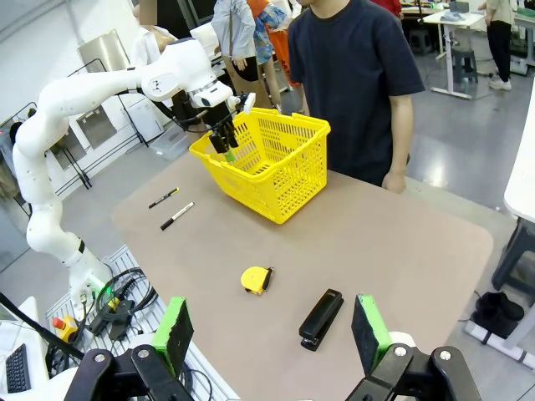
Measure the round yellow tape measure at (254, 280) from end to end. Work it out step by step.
Actual size: about 6.3 cm
Edges: (250, 293), (259, 266)
Apparent size = sqrt((259 - 250)^2 + (293 - 266)^2) = 28 px
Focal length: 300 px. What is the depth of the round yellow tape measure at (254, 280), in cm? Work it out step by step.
Distance from the camera = focal length * actual size / apparent size = 300 * 6.3 / 28 = 67.5 cm
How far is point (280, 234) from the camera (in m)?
0.76
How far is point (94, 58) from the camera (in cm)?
345.1
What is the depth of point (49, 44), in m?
2.93
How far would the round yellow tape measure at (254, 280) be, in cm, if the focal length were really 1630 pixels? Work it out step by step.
Distance from the camera = focal length * actual size / apparent size = 1630 * 6.3 / 28 = 366.8 cm
